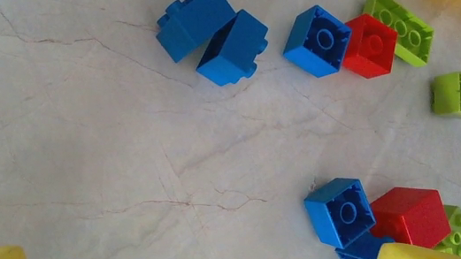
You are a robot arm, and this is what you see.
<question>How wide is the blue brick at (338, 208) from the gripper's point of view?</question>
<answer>1.5 inches</answer>
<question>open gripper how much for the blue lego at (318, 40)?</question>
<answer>1.4 inches</answer>
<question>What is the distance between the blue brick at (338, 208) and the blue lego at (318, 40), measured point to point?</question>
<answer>4.2 inches</answer>
